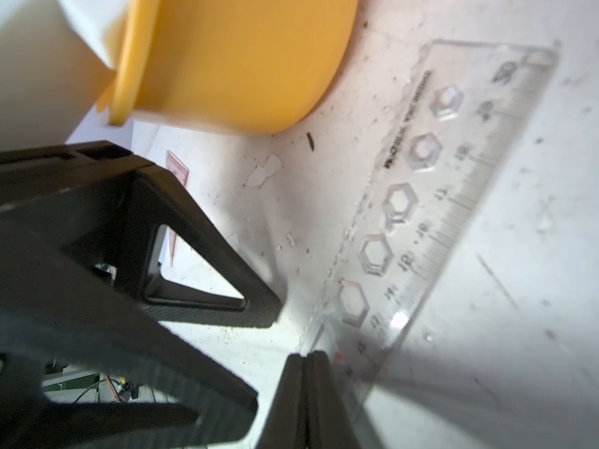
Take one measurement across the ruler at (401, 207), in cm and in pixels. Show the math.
Actual size ≈ 3.1 cm
Edge pixels: (366, 188), (460, 238)
Size in the image = √((460 - 366)² + (238 - 188)²) = 106 px
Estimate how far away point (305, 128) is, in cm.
11.7
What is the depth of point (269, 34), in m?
0.08
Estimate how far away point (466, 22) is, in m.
0.07
